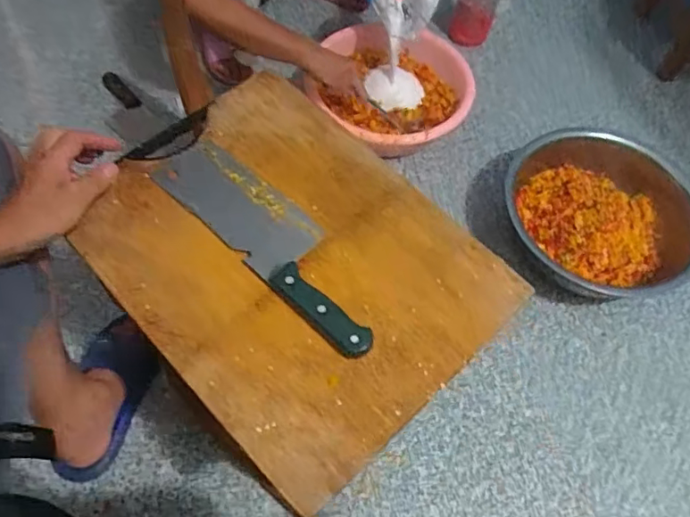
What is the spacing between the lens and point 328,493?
0.439 meters

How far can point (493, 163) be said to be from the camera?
3.611 ft

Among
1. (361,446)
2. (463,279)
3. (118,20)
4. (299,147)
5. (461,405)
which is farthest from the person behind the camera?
(118,20)

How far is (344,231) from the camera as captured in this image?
54.3 centimetres

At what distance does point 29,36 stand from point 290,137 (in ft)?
2.628

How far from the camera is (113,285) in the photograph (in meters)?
0.504

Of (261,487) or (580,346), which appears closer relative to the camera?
(261,487)

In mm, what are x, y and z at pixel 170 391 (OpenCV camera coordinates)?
(-255, 195, 811)

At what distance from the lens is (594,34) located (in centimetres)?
140.5

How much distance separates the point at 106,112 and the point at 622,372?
3.339 feet

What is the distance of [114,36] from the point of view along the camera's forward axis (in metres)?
1.076

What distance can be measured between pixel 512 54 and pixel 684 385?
0.921 metres

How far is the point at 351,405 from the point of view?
1.532 feet

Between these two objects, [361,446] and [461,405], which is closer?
[361,446]

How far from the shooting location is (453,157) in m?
1.110

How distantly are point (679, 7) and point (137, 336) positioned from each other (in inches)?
54.42

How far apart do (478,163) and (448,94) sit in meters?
0.153

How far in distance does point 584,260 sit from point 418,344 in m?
0.571

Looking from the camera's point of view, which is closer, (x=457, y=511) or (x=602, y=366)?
(x=457, y=511)

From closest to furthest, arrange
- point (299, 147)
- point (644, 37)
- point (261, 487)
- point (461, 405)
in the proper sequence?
point (299, 147) < point (261, 487) < point (461, 405) < point (644, 37)

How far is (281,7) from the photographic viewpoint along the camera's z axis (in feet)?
4.142

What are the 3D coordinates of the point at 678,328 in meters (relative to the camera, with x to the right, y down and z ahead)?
(0.574, 0.121, 0.943)

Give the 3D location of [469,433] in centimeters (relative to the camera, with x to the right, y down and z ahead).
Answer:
(18.9, 26.6, 83.3)
